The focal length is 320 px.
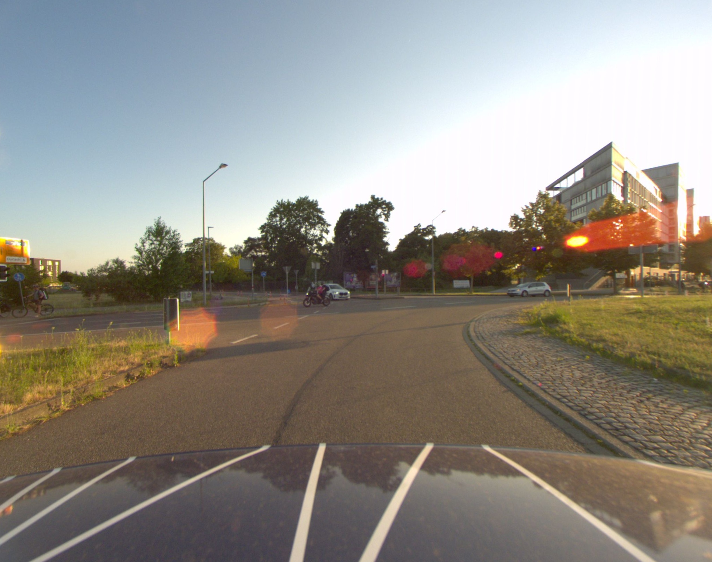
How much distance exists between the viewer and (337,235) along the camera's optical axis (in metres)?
56.6

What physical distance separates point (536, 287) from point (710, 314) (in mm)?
22557

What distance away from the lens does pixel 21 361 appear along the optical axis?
18.7ft

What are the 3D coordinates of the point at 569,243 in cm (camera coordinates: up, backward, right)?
(433, -3997, 2450)

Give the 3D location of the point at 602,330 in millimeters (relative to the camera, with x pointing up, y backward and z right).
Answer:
(-1287, -8838, 6208)

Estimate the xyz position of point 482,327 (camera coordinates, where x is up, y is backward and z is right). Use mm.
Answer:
(-1531, -10855, 4056)

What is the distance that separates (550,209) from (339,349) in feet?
145

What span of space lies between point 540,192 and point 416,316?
39.0 meters

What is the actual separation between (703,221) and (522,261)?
3936cm

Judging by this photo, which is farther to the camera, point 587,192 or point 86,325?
point 587,192

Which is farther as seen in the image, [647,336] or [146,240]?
[146,240]

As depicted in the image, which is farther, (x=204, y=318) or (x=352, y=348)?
(x=204, y=318)

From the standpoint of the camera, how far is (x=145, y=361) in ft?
19.4

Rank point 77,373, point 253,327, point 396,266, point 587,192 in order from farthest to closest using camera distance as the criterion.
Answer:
point 587,192 > point 396,266 > point 253,327 > point 77,373

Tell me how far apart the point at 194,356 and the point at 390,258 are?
4963 cm

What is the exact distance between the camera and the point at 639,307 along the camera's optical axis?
47.3 ft

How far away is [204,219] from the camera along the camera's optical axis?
75.1 ft

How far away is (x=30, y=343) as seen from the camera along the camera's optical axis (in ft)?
29.2

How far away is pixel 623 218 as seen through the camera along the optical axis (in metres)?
42.0

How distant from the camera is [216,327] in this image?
12.0 metres

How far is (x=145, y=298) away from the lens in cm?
2734

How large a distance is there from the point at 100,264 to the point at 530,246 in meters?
46.5

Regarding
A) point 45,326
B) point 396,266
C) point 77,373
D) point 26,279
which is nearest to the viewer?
point 77,373
